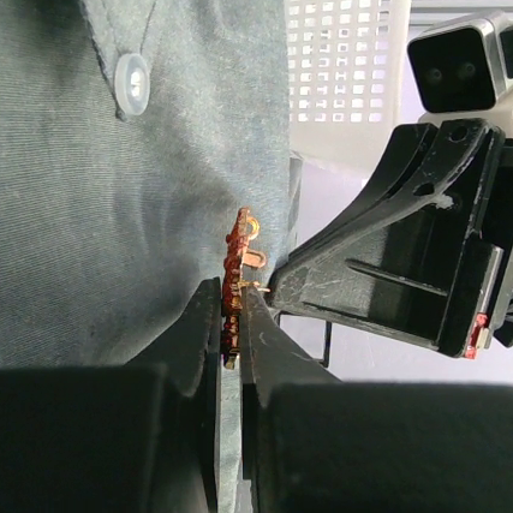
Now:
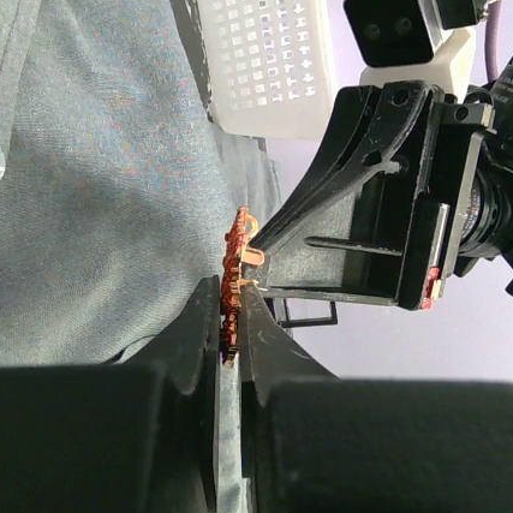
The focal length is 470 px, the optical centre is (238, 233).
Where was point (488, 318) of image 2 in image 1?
hidden
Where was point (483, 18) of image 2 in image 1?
moved
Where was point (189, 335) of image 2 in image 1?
on the gripper
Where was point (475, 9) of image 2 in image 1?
moved
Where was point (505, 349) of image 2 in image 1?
hidden
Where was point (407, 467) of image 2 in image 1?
on the gripper
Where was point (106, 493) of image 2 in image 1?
on the gripper
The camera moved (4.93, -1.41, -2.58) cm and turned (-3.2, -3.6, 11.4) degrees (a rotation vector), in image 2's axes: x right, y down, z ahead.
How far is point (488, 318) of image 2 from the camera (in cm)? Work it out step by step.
In image 1: hidden, so can't triangulate
Estimated depth ≈ 69.5 cm
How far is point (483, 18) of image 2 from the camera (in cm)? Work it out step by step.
In image 1: it moved, so can't triangulate
Estimated depth ≈ 20.3 cm
